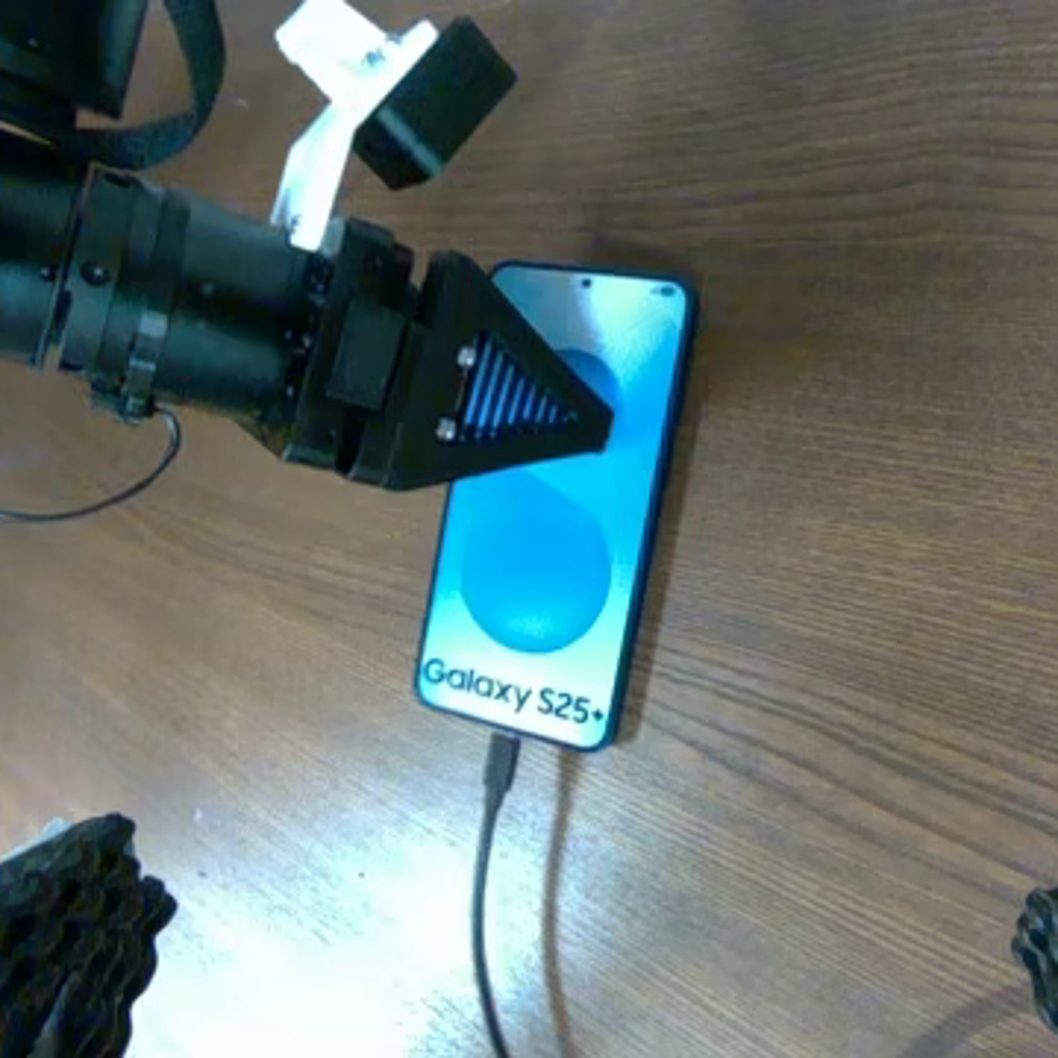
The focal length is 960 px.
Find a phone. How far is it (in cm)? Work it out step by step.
Location: (545, 548)
Edges: (511, 730), (598, 271)
Span in the image = sqrt((598 - 511)^2 + (730 - 271)^2) = 467 px
Real span: about 16.1 cm
Depth = focal length * real span / span in the image = 960 * 16.1 / 467 = 33.1 cm
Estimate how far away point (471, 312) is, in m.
0.261
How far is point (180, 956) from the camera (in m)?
0.488
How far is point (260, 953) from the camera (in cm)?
44.1
